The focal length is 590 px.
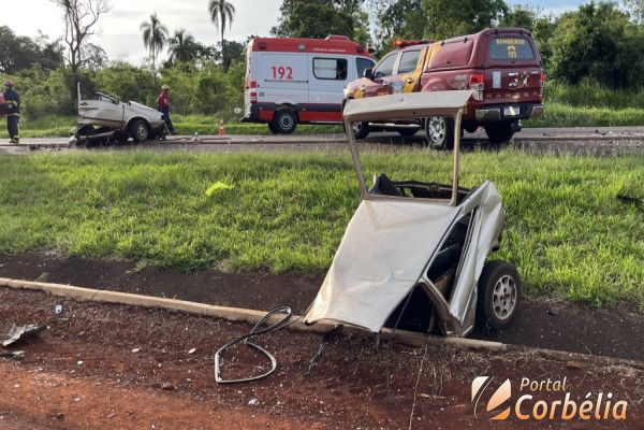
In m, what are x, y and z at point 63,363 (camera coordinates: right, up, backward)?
(-1.97, -1.14, -4.52)

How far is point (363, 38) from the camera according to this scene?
3444cm

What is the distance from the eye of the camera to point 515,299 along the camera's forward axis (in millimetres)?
4469

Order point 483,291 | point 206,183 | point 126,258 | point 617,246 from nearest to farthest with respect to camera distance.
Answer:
point 483,291 < point 617,246 < point 126,258 < point 206,183

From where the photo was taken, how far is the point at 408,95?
425cm

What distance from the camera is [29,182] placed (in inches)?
374

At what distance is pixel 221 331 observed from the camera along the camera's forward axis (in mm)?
4867

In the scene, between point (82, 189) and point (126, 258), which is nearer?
point (126, 258)

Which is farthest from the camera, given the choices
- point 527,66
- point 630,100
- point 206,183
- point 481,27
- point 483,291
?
point 481,27

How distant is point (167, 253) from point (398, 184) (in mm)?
2829

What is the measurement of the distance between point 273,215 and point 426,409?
389 centimetres

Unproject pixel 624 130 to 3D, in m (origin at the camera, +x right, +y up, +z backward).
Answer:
(7.37, 2.06, -14.42)

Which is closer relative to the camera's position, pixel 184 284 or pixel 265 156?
pixel 184 284

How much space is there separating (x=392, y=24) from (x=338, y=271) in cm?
3944

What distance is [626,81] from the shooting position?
74.8 feet

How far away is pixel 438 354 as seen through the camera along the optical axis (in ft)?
13.3

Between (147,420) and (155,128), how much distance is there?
13409mm

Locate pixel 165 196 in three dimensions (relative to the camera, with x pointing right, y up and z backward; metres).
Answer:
(-2.13, 0.26, -8.05)

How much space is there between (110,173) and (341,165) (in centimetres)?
370

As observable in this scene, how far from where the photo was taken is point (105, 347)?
480 centimetres

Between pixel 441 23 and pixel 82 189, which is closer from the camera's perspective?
pixel 82 189

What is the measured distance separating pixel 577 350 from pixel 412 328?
45.6 inches

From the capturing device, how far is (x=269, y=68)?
17281 millimetres
